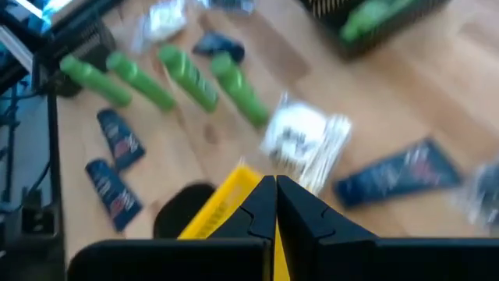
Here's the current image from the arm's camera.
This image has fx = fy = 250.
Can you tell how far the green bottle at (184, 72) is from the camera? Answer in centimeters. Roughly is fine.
Looks like 28 centimeters.

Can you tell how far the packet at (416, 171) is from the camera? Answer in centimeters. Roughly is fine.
Looks like 22 centimeters.

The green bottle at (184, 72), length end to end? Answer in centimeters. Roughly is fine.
I make the green bottle at (184, 72) about 10 centimeters.

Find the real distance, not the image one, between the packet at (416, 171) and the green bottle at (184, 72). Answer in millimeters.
I'd say 246 millimeters.

